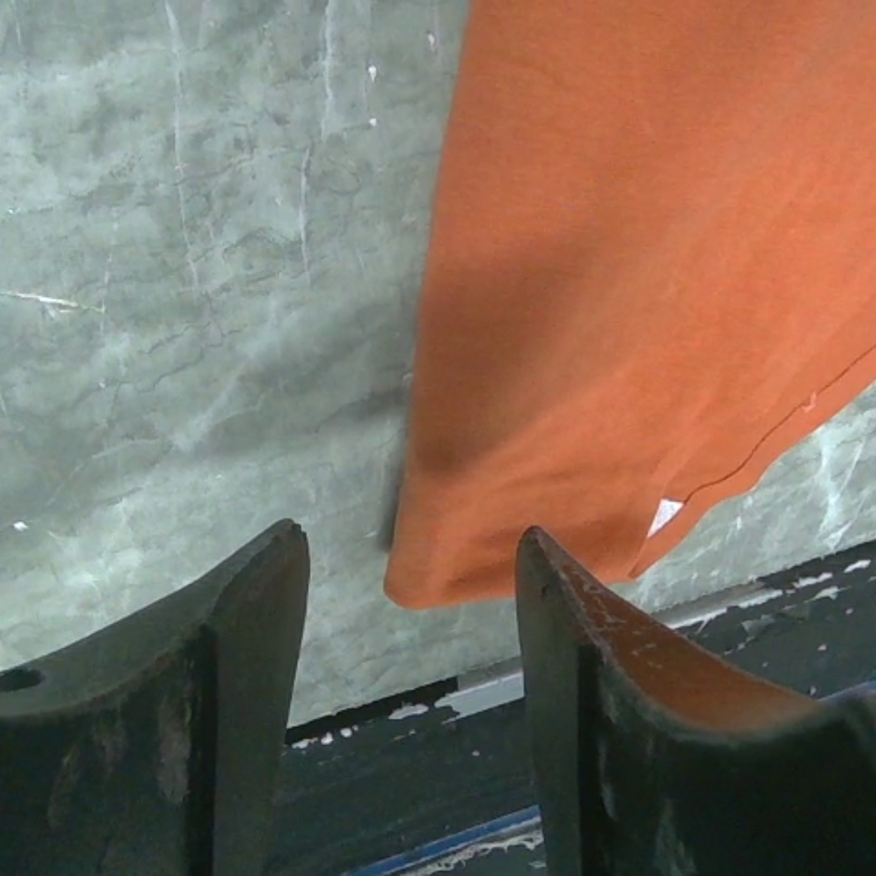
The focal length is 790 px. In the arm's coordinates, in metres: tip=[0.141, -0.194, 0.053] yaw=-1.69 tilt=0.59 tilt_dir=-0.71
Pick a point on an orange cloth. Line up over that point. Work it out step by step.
Orange cloth: at (747, 181)
Where the gripper would land: (350, 445)
Offset right in the image ≈ 0.097 m
Offset up in the image ≈ 0.059 m
Image right, in the arm's axes = (cos(yaw), sin(yaw)) = (cos(-1.69), sin(-1.69)) = (-0.119, -0.993)
Image up, in the arm's axes = (-sin(yaw), cos(yaw)) = (0.993, -0.119)
Move = offset right × image right + offset up × image up = 0.097 × (-0.119, -0.993) + 0.059 × (0.993, -0.119) = (0.047, -0.103) m
Target = tip + move = (0.141, -0.194) + (0.047, -0.103) = (0.188, -0.297) m
Distance to move = √(0.047² + (-0.103)²) = 0.113 m
Lined up before the move (within 0.02 m)? 0.113 ≥ 0.02, so no
